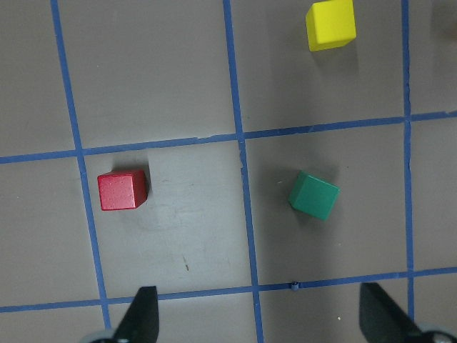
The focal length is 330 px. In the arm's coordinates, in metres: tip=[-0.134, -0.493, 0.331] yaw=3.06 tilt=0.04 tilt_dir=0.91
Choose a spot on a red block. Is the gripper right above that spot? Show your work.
Red block: pixel (123, 191)
Going straight down, the gripper lands at: (244, 179)
Offset right in the image ≈ -0.164 m
Offset up in the image ≈ -0.006 m
Image right, in the arm's axes = (cos(yaw), sin(yaw)) = (cos(3.06), sin(3.06)) = (-0.997, 0.082)
Image up, in the arm's axes = (-sin(yaw), cos(yaw)) = (-0.082, -0.997)
Move = offset right × image right + offset up × image up = -0.164 × (-0.997, 0.082) + (-0.006) × (-0.082, -0.997) = (0.164, -0.007) m
Goal = tip + move = (-0.134, -0.493) + (0.164, -0.007) = (0.030, -0.500) m
Length of the move = √(0.164² + (-0.007)²) = 0.164 m
Lined up (within 0.02 m)? 0.164 ≥ 0.02, so no
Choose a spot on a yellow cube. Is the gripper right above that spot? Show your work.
Yellow cube: pixel (330, 21)
Going straight down, the gripper lands at: (244, 179)
Offset right in the image ≈ 0.108 m
Offset up in the image ≈ 0.208 m
Image right, in the arm's axes = (cos(yaw), sin(yaw)) = (cos(3.06), sin(3.06)) = (-0.997, 0.082)
Image up, in the arm's axes = (-sin(yaw), cos(yaw)) = (-0.082, -0.997)
Move = offset right × image right + offset up × image up = 0.108 × (-0.997, 0.082) + 0.208 × (-0.082, -0.997) = (-0.125, -0.199) m
Goal = tip + move = (-0.134, -0.493) + (-0.125, -0.199) = (-0.259, -0.692) m
Length of the move = √((-0.125)² + (-0.199)²) = 0.235 m
Lined up (within 0.02 m)? 0.235 ≥ 0.02, so no
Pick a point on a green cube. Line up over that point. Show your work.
Green cube: pixel (313, 196)
Going straight down, the gripper lands at: (244, 179)
Offset right in the image ≈ 0.092 m
Offset up in the image ≈ -0.017 m
Image right, in the arm's axes = (cos(yaw), sin(yaw)) = (cos(3.06), sin(3.06)) = (-0.997, 0.082)
Image up, in the arm's axes = (-sin(yaw), cos(yaw)) = (-0.082, -0.997)
Move = offset right × image right + offset up × image up = 0.092 × (-0.997, 0.082) + (-0.017) × (-0.082, -0.997) = (-0.090, 0.024) m
Goal = tip + move = (-0.134, -0.493) + (-0.090, 0.024) = (-0.224, -0.469) m
Length of the move = √((-0.090)² + 0.024²) = 0.093 m
Lined up already (within 0.02 m)? 0.093 ≥ 0.02, so no
